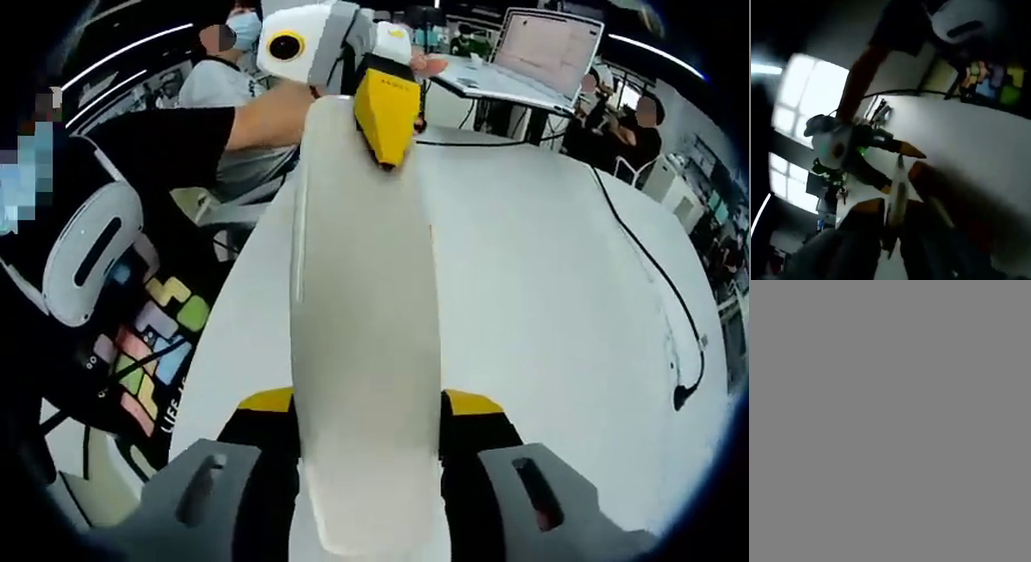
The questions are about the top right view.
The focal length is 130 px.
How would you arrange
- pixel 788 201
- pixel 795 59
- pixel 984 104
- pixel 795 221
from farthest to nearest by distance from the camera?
pixel 795 221 → pixel 788 201 → pixel 795 59 → pixel 984 104

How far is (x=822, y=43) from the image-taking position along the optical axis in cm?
173.7

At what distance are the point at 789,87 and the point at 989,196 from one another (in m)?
3.014

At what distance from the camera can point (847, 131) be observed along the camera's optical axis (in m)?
0.207

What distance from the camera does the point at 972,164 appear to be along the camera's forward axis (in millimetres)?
181

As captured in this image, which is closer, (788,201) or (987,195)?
(987,195)

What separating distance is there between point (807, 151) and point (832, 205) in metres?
1.507

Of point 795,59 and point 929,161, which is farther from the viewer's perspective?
point 795,59

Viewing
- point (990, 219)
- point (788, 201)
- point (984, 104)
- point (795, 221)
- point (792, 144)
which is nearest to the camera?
point (990, 219)

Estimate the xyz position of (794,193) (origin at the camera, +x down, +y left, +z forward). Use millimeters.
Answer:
(1536, 2758, 2768)

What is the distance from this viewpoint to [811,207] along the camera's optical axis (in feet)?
10.019

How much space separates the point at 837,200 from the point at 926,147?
169.3 cm

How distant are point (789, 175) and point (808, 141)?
1.226m

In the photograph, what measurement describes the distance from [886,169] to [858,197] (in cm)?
29.3

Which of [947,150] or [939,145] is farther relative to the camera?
[939,145]

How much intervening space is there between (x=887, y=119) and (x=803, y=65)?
240.7cm

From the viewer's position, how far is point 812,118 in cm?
18.0

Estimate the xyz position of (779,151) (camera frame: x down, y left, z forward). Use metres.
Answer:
(0.281, 2.646, 2.272)

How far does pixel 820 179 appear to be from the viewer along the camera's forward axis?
2.408 m

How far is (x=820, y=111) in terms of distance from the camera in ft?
7.472

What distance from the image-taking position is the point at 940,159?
0.831 feet

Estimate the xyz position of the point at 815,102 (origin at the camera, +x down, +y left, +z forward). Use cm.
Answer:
(-73.0, 147.3, 217.6)

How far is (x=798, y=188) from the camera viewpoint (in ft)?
9.026
